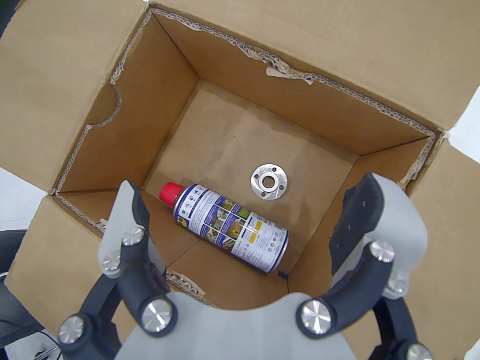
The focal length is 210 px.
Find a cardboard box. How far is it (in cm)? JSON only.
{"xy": [330, 66], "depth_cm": 17.3}
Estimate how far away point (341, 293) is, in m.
0.06
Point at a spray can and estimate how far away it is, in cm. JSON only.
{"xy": [236, 230], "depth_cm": 27.2}
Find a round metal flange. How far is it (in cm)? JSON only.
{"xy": [268, 179], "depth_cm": 33.1}
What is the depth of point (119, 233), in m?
0.09
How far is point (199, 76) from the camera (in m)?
0.35
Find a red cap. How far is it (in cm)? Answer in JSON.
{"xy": [170, 191], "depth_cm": 30.5}
